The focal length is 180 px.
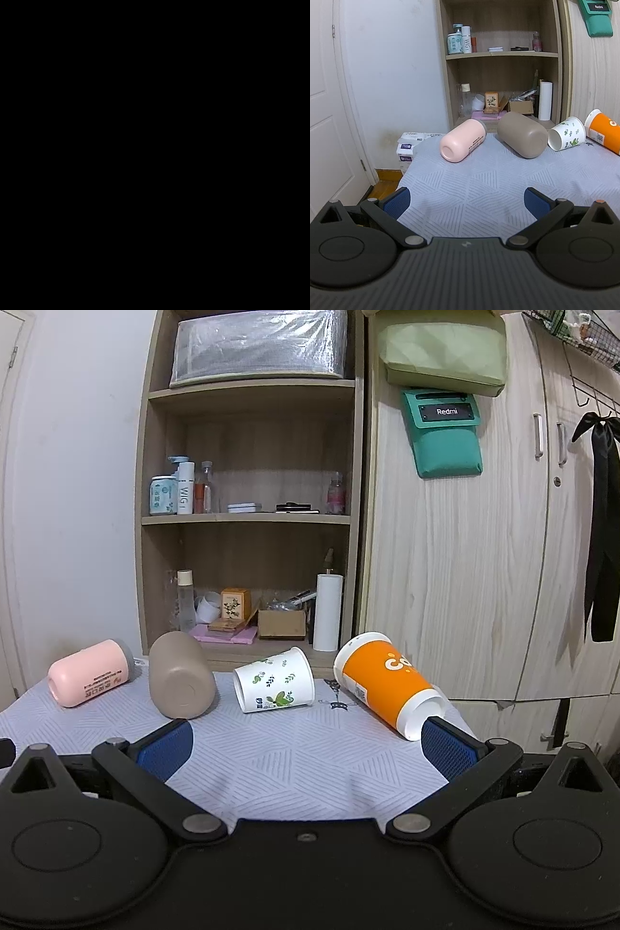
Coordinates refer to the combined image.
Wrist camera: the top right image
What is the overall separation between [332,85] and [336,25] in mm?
495

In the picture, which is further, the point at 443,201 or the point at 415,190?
the point at 415,190

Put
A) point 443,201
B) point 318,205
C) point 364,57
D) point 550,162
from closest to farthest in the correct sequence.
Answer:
point 443,201 → point 550,162 → point 318,205 → point 364,57

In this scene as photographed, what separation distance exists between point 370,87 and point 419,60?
43.1cm

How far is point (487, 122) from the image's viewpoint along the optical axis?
2.642ft

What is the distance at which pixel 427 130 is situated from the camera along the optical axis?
1226mm

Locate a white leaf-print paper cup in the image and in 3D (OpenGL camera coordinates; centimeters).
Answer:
[566,137], at (22.6, 3.7, -34.6)

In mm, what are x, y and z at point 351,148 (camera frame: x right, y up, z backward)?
(-892, 40, -1195)

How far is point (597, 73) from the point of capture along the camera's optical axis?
1.661 feet

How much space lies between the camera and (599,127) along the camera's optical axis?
35.3 cm

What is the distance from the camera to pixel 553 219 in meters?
0.07

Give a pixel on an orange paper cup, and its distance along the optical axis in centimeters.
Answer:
(609, 134), 33.2 centimeters

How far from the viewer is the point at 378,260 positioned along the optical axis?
47 millimetres

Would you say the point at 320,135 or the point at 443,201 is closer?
the point at 443,201

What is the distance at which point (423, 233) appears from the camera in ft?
0.72

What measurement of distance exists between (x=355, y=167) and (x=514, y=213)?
138.1 centimetres

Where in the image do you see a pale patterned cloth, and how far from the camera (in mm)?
(498, 185), 296 mm

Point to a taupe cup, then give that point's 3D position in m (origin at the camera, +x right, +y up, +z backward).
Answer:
(521, 137), at (0.111, 0.033, -0.335)

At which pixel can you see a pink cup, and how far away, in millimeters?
(462, 140), 354 millimeters

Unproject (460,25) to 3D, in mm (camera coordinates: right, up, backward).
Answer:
(-19, 561, -628)

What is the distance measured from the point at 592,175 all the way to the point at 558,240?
31.3cm

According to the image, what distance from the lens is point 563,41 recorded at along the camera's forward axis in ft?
1.71
